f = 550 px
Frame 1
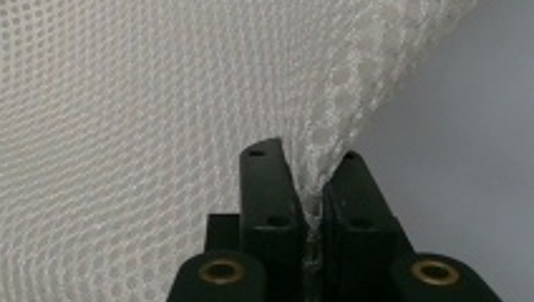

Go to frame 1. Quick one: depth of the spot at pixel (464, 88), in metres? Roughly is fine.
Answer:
0.17 metres.
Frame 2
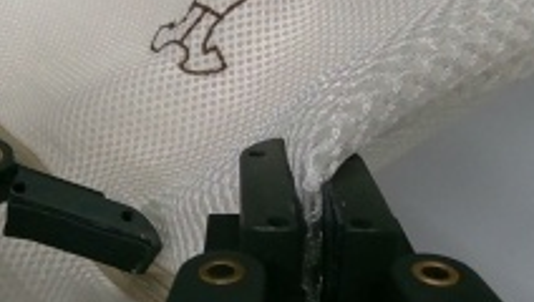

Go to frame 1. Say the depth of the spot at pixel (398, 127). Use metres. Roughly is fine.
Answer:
0.17 metres.
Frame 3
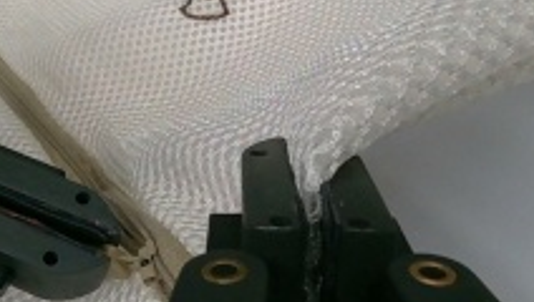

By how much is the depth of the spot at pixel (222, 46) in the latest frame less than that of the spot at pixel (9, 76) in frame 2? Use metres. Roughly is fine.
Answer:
0.04 metres.
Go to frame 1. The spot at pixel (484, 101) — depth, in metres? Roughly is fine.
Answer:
0.17 metres.
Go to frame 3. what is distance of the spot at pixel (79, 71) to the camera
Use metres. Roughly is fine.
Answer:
0.24 metres.
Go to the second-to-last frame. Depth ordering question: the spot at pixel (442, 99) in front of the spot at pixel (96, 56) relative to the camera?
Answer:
Yes.
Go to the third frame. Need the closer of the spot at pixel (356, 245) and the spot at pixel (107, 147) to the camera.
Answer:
The spot at pixel (356, 245).
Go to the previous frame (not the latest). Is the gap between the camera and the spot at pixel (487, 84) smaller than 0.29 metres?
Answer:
Yes.
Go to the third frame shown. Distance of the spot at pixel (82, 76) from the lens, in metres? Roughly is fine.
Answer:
0.24 metres.
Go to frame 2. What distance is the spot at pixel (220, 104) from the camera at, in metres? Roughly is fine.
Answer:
0.23 metres.
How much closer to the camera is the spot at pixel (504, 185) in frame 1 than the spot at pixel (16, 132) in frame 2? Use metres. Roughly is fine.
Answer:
0.10 metres.
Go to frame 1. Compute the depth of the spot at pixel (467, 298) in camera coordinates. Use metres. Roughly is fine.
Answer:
0.07 metres.
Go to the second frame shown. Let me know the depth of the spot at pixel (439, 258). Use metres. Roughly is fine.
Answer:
0.07 metres.
